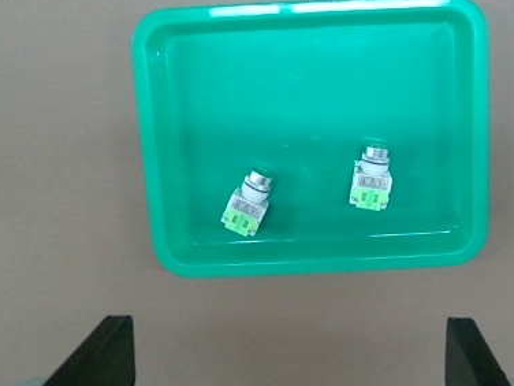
* **forward reach from the fingertips to the green tray at pixel (280, 88):** 372 mm
* **Up/down to aim the jaws at the green tray at pixel (280, 88) (camera frame):** Up
* **lateral correction for the green tray at pixel (280, 88):** Left 35 mm
